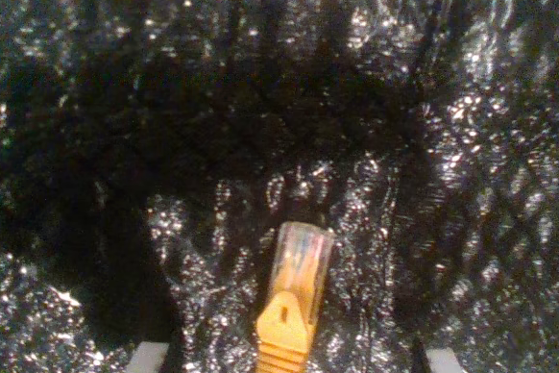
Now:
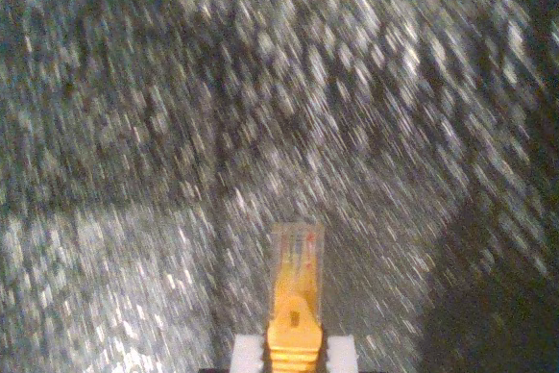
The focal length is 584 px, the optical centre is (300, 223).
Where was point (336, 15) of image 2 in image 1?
out of view
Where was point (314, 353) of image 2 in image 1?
moved
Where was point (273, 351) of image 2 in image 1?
moved
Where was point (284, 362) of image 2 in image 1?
moved
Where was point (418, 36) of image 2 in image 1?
out of view
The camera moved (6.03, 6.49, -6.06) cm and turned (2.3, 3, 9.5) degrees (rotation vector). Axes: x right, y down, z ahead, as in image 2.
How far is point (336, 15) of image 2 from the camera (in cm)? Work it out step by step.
Same point in image 1: out of view, so can't triangulate
Depth by eye ≈ 20.8 cm
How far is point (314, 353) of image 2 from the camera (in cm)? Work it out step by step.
Same point in image 1: it moved, so can't triangulate
Depth by eye ≈ 12.3 cm
